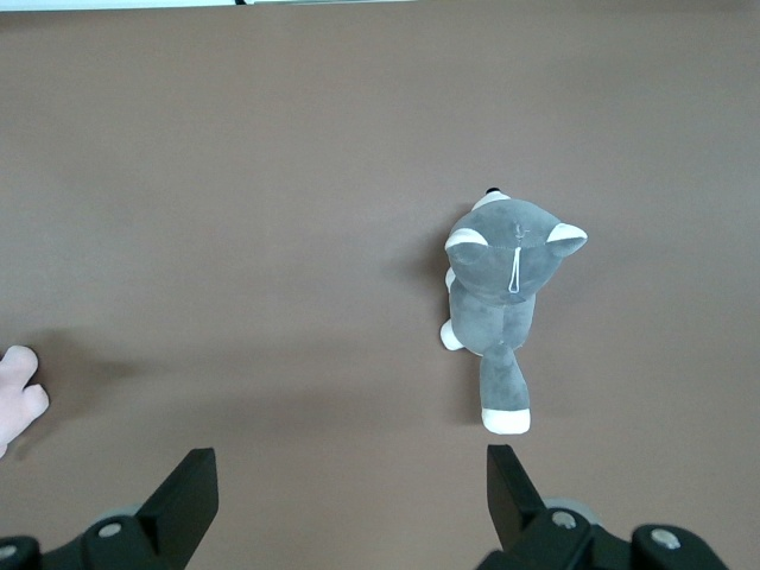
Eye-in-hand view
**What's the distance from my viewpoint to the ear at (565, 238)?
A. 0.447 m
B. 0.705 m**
A

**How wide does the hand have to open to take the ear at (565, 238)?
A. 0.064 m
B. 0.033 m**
B

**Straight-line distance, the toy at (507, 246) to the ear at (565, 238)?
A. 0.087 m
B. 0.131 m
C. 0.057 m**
C

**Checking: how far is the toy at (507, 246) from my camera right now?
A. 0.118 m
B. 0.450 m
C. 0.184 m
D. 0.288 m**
B

